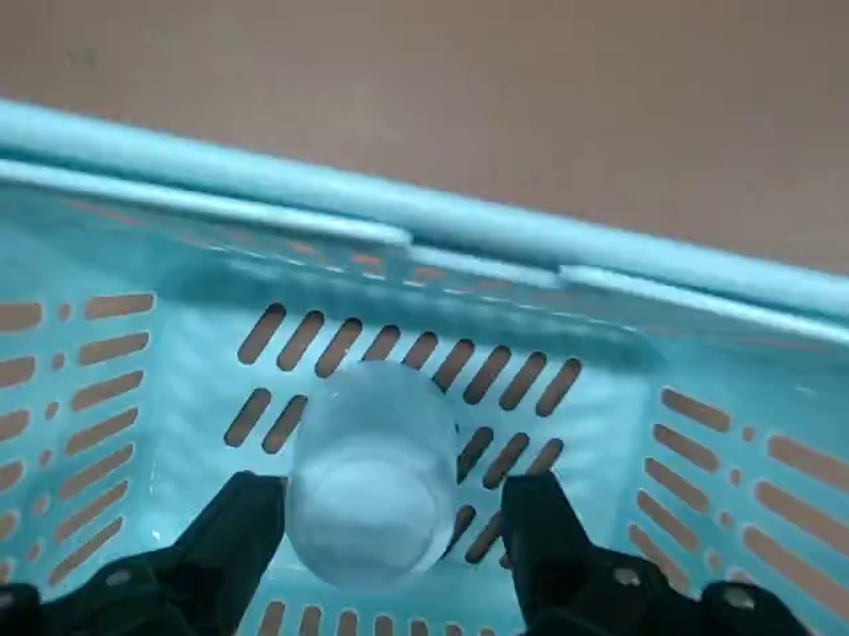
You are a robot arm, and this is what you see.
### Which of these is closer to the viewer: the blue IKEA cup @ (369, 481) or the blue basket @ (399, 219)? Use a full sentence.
Measured from the camera, the closer of the blue IKEA cup @ (369, 481) and the blue basket @ (399, 219) is the blue basket.

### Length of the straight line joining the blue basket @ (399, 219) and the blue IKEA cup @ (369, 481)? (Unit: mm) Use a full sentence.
The distance of the blue basket @ (399, 219) from the blue IKEA cup @ (369, 481) is about 93 millimetres.

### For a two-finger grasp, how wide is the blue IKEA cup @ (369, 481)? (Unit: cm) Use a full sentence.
A grasp on the blue IKEA cup @ (369, 481) requires a jaw opening of about 5.4 centimetres.

